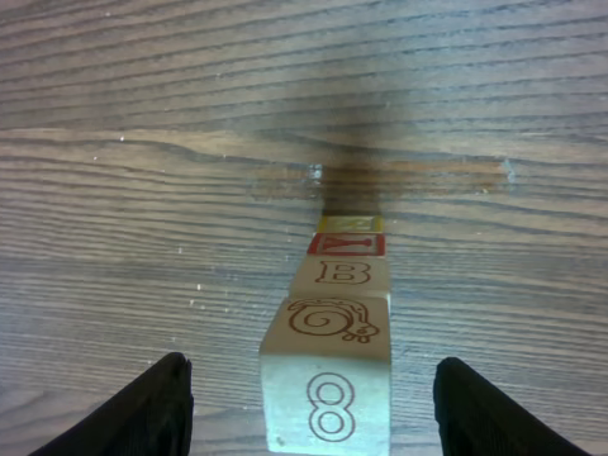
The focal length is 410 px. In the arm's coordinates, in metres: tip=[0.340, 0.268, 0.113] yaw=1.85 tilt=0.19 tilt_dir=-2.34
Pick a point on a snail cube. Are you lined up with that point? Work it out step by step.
Snail cube: at (324, 350)
Going straight down, the gripper lands at: (322, 377)
Error right in the picture ≈ 0.000 m
Error up in the picture ≈ 0.008 m
Picture right, in the arm's axes = (cos(yaw), sin(yaw)) = (cos(1.85), sin(1.85)) = (-0.276, 0.961)
Picture up, in the arm's axes = (-sin(yaw), cos(yaw)) = (-0.961, -0.276)
Move = error right × picture right + error up × picture up = 0.000 × (-0.276, 0.961) + 0.008 × (-0.961, -0.276) = (-0.008, -0.002) m
Goal = tip + move = (0.340, 0.268) + (-0.008, -0.002) = (0.332, 0.266) m
Distance to move = √((-0.008)² + (-0.002)²) = 0.008 m
Lined up (within 0.02 m)? 0.008 < 0.02, so yes
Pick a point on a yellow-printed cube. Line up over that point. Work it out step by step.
Yellow-printed cube: at (336, 223)
Going straight down, the gripper lands at: (322, 377)
Error right in the picture ≈ -0.005 m (measured parallel to the ground, though from here the point appears right of the landing spot)
Error up in the picture ≈ 0.010 m
Picture right, in the arm's axes = (cos(yaw), sin(yaw)) = (cos(1.85), sin(1.85)) = (-0.276, 0.961)
Picture up, in the arm's axes = (-sin(yaw), cos(yaw)) = (-0.961, -0.276)
Move = error right × picture right + error up × picture up = -0.005 × (-0.276, 0.961) + 0.010 × (-0.961, -0.276) = (-0.008, -0.008) m
Goal = tip + move = (0.340, 0.268) + (-0.008, -0.008) = (0.332, 0.260) m
Distance to move = √((-0.008)² + (-0.008)²) = 0.011 m
Lined up before moving (within 0.02 m)? 0.011 < 0.02, so yes
